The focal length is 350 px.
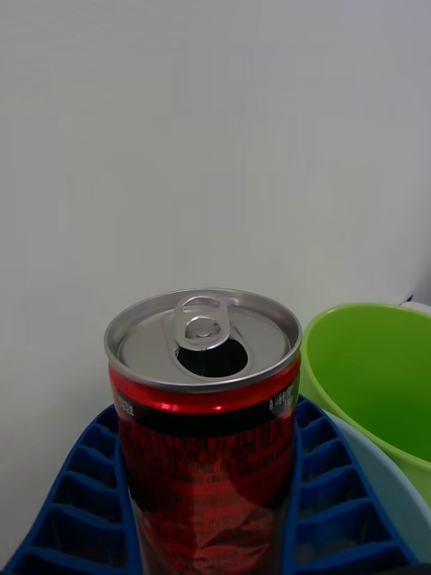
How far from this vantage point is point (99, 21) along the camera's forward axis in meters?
0.164

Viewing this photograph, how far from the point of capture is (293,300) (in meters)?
0.411

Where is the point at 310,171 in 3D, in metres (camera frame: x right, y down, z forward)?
(0.088, -0.108, 0.322)

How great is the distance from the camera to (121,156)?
20.0 cm

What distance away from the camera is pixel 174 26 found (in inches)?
7.36

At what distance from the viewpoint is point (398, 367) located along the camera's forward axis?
0.336 metres

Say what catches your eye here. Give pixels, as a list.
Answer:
- can [205,422]

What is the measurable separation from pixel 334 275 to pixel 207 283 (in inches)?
8.84

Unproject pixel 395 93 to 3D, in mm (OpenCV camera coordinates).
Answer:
(186, -200, 358)

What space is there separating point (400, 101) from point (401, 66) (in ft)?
0.124

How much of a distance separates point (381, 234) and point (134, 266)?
1.285 feet

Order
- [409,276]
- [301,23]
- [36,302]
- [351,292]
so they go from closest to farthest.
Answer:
[36,302] → [301,23] → [351,292] → [409,276]

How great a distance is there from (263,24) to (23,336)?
0.245m

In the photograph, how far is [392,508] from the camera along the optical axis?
7.20 inches

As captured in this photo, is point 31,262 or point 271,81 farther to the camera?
point 271,81

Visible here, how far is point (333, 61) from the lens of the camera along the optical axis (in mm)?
278

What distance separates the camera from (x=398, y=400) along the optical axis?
34.3cm

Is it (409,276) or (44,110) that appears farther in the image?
(409,276)
